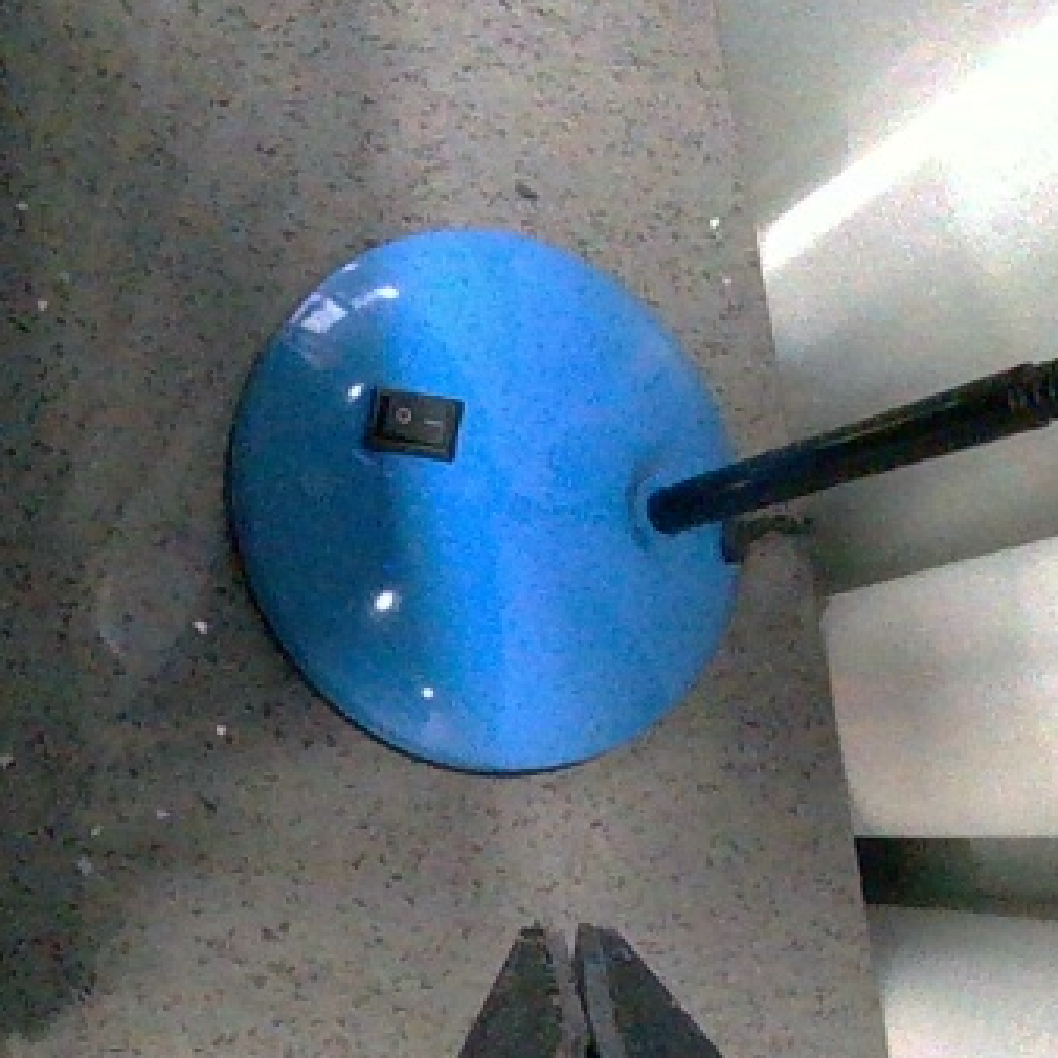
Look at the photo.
How far back from the lens is the round blue disc at x=466, y=419?
11.8 in
What does the round blue disc at x=466, y=419 measure across?
4.1 in
